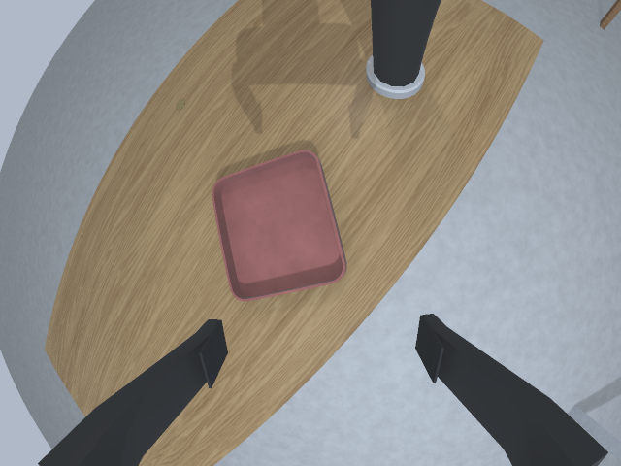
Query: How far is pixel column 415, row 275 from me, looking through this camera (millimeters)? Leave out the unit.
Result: 1085
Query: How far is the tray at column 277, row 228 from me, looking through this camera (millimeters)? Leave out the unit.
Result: 392
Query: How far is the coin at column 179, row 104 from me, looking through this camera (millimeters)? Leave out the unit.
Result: 452
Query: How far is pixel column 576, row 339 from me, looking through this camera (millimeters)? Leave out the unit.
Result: 868
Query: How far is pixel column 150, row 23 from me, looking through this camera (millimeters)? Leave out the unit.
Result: 1591
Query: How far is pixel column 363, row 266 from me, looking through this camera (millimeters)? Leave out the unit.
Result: 366
